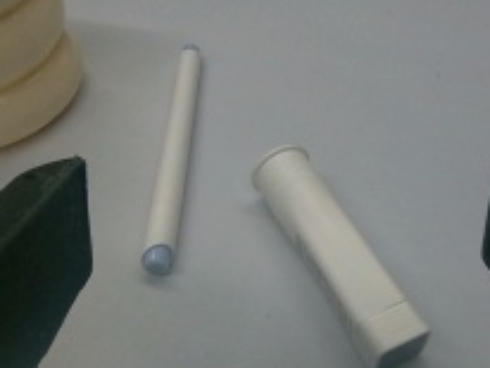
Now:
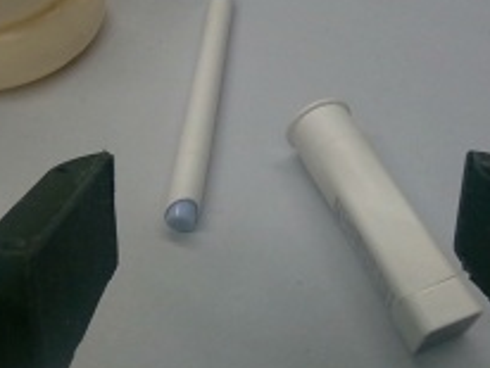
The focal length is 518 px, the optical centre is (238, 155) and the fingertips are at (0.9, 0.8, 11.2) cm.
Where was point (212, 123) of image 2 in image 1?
[183, 173]
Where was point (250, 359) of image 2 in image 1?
out of view
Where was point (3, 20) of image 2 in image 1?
out of view
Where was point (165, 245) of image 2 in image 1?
[143, 289]
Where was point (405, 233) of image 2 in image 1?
[359, 264]
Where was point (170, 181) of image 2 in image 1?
[146, 228]
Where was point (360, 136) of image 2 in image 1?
[317, 177]
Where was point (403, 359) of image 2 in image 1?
out of view
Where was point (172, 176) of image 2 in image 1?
[148, 224]
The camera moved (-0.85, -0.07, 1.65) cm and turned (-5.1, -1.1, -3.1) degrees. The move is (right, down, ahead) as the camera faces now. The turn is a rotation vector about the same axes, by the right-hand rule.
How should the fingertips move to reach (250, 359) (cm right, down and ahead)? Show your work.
In image 1: out of view, so can't triangulate
Estimated depth: about 15.3 cm
Right of the camera = (x - centre x) * depth / focal length = (250 - 238) * 15.3 / 518 = 0.4 cm
Down from the camera = (y - centre y) * depth / focal length = (359 - 155) * 15.3 / 518 = 6.0 cm
From the fingertips = (right, down, depth) - fingertips = (0.4, 6.0, 15.3) - (0.9, 0.8, 11.2) = (-0.5, 5.2, 4.1) cm
Would closing now pinch that exact spot? no
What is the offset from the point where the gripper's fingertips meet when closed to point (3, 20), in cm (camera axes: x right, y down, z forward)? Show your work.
In image 1: out of view, so can't triangulate
Estimated depth: about 21.2 cm
Right of the camera = (x - centre x) * depth / focal length = (3 - 238) * 21.2 / 518 = -9.6 cm
Down from the camera = (y - centre y) * depth / focal length = (20 - 155) * 21.2 / 518 = -5.5 cm
From the fingertips = (right, down, depth) - fingertips = (-9.6, -5.5, 21.2) - (0.9, 0.8, 11.2) = (-10.5, -6.3, 10.0) cm
Would closing now pinch that exact spot? no
